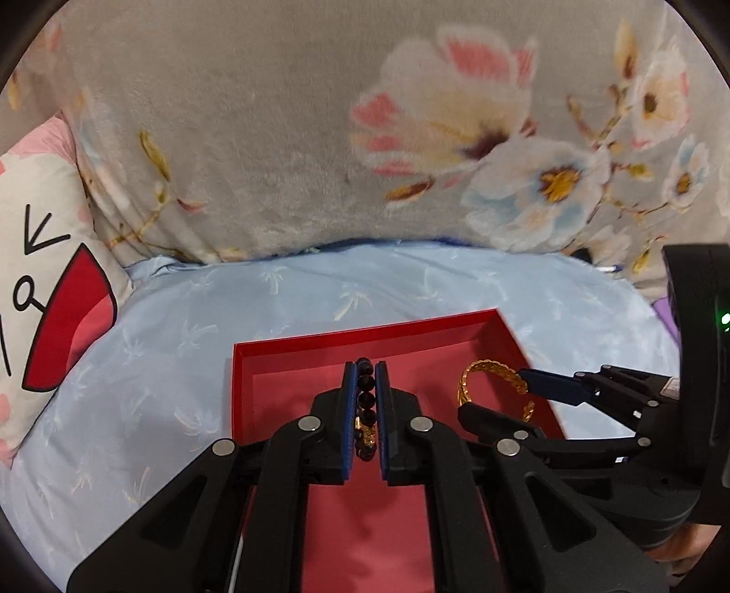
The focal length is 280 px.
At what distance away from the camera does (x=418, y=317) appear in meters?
0.281

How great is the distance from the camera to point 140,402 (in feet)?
0.641

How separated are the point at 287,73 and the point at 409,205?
200mm

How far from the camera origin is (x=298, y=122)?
0.220m

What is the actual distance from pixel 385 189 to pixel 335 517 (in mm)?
317

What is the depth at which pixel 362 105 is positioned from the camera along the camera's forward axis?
0.211m

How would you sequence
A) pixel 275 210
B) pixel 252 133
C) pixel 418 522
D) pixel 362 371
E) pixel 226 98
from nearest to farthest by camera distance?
pixel 362 371 → pixel 418 522 → pixel 226 98 → pixel 252 133 → pixel 275 210

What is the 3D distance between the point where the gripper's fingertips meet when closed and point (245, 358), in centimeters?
13.4

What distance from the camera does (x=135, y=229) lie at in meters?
0.288

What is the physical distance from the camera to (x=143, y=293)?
10.64 inches

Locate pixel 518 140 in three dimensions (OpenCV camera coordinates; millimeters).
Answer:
(163, -166, 234)

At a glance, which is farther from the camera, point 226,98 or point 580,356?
point 580,356

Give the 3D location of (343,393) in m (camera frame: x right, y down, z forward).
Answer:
(-0.008, 0.034, 0.093)

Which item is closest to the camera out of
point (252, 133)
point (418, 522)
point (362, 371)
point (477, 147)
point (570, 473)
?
point (570, 473)

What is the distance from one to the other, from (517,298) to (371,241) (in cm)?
19.8

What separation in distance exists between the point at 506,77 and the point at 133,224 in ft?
1.561

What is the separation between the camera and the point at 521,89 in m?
0.183

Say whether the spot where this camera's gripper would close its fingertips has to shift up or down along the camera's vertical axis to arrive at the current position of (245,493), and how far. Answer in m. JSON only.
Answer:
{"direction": "down", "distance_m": 0.018}

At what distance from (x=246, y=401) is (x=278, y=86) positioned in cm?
27.0

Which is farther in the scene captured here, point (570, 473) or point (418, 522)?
point (418, 522)

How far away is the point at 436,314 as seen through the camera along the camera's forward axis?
0.283m

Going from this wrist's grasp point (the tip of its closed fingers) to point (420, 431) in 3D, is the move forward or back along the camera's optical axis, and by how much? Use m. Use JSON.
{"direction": "back", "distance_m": 0.059}

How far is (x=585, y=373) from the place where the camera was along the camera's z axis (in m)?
0.136

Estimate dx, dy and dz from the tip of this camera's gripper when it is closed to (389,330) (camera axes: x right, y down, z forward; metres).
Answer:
(0.021, -0.006, 0.104)

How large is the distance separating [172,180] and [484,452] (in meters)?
0.357

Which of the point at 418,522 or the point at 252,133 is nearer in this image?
the point at 418,522

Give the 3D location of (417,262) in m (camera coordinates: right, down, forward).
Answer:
(0.063, -0.040, 0.330)
